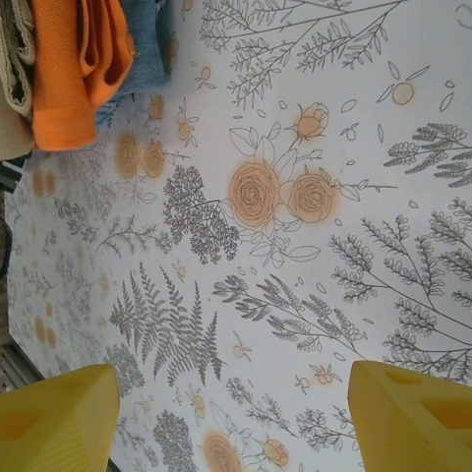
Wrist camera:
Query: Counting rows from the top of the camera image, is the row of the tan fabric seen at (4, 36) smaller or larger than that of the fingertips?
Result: Smaller.
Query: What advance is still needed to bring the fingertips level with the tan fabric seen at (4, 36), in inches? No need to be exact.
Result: 6 inches.
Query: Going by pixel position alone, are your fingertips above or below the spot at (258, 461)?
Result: Above.
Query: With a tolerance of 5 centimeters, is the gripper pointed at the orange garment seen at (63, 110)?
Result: No.
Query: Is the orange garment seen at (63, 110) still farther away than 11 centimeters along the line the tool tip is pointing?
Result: Yes.
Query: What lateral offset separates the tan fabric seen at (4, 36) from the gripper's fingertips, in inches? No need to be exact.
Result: Left by 5 inches.
